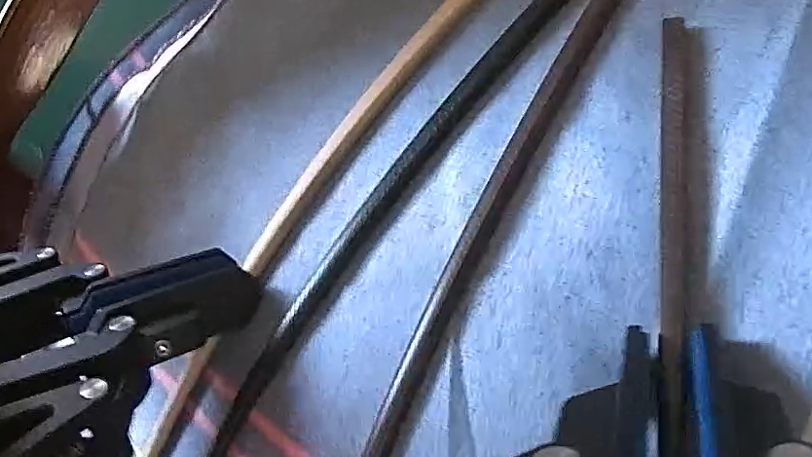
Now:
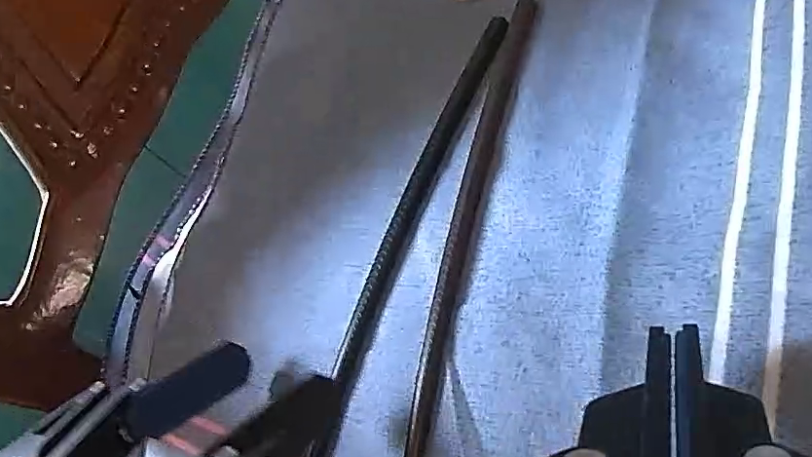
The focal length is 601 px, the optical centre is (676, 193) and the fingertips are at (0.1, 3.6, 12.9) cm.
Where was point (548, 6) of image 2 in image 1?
out of view
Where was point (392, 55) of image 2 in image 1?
out of view
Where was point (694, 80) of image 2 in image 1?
out of view
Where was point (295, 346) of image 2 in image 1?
[257, 244]
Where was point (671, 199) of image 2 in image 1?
[787, 243]
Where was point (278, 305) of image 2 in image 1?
[253, 187]
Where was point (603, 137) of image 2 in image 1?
[716, 130]
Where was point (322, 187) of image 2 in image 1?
[342, 58]
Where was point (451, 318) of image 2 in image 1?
[468, 287]
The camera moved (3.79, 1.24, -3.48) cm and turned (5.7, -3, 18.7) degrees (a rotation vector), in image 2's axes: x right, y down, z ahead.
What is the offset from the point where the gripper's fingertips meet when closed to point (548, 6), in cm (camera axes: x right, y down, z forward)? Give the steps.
In image 1: out of view, so can't triangulate
Estimated depth ≈ 23.6 cm
Right of the camera ≈ -5.3 cm
Down from the camera ≈ -7.7 cm
From the fingertips = (right, down, depth) − fingertips = (-5.3, -7.7, 23.6) − (0.1, 3.6, 12.9) = (-5.4, -11.3, 10.7) cm
Would closing now pinch that exact spot? no
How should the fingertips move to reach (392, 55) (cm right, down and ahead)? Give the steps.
In image 1: out of view, so can't triangulate
Estimated depth ≈ 25.8 cm
Right of the camera ≈ -13.5 cm
Down from the camera ≈ -6.6 cm
From the fingertips = (right, down, depth) − fingertips = (-13.5, -6.6, 25.8) − (0.1, 3.6, 12.9) = (-13.6, -10.2, 12.9) cm
Would closing now pinch that exact spot? no
